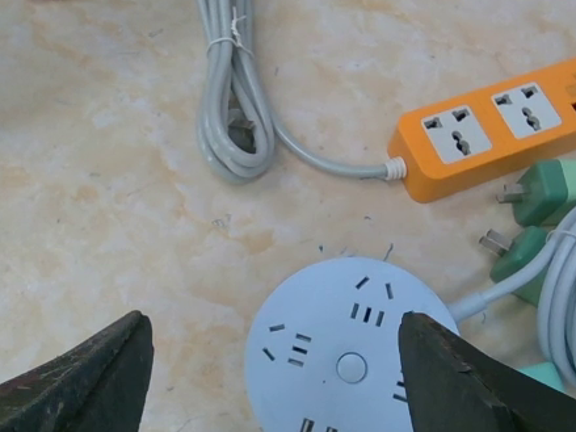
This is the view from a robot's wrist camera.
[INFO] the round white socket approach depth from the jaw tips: 0.05m
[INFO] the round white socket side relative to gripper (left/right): right
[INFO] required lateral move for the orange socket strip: right
